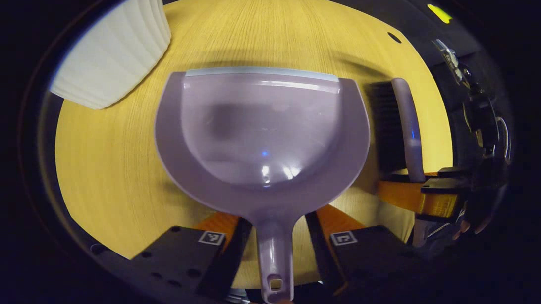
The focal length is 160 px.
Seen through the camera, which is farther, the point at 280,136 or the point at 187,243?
the point at 280,136

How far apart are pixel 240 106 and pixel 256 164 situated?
7.0 centimetres

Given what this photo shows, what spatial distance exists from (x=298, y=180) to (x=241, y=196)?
0.200ft

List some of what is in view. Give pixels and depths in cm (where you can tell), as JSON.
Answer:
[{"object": "garbage bin", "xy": [114, 58]}, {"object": "dustpan", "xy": [262, 127], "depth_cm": 16.1}]

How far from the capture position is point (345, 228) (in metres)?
0.090

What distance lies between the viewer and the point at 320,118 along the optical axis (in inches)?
6.47

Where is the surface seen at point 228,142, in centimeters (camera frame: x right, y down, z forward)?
(-4.3, -1.0, 15.8)

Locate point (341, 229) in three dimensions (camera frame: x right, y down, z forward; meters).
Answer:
(0.048, 0.062, 0.089)

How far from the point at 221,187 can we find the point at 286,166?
0.069 m

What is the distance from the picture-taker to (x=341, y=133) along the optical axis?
16.3 centimetres

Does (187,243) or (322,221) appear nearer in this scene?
(187,243)

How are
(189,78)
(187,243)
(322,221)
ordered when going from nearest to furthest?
(187,243) → (322,221) → (189,78)

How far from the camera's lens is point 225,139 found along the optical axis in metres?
0.157

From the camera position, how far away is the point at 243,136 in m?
0.159

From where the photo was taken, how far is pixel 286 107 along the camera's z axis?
0.161m

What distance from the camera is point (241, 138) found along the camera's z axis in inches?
6.26

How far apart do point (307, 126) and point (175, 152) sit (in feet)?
0.452

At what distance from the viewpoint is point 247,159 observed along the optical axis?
0.520ft
